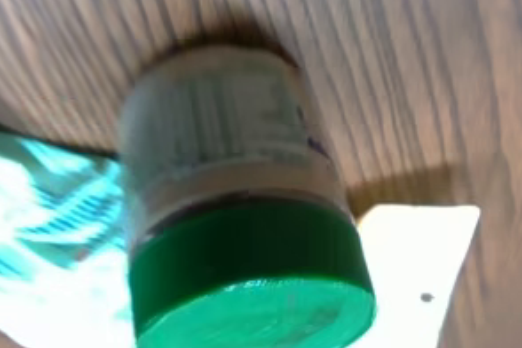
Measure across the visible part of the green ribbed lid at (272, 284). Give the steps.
Actual size ≈ 5.9 cm
Endpoints: (133, 312), (365, 266)
Size in the image = √((365 - 133)² + (312 - 266)²) = 237 px
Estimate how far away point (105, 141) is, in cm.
20.6
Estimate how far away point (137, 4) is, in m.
0.164
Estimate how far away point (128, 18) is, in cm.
16.7
